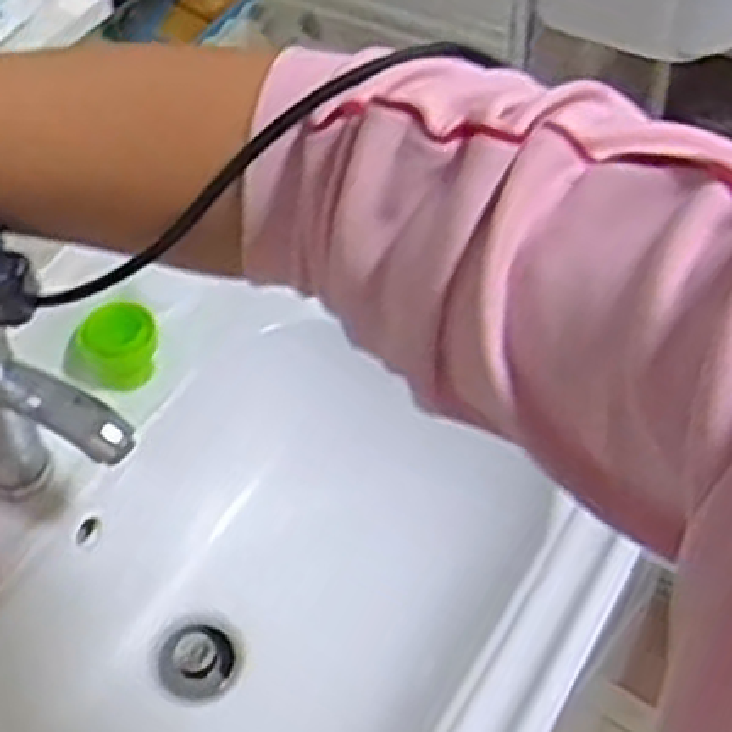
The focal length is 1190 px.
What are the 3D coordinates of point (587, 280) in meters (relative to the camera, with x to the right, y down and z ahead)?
(0.057, -0.023, 0.317)

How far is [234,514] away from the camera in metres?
0.947

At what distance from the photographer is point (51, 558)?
90.0 cm

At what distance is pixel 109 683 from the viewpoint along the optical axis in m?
0.919

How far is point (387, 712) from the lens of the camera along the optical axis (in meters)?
0.968

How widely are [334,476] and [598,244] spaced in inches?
25.76

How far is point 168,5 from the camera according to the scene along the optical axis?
86.7 cm

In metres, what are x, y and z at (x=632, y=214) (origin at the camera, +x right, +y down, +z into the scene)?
(0.067, -0.039, 0.309)

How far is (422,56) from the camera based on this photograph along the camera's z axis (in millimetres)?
369

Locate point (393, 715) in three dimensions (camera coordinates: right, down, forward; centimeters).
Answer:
(1.8, 27.0, 96.7)

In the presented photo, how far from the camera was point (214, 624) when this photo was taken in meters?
0.948

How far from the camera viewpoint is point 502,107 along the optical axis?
13.57 inches

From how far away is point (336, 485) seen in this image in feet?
3.130
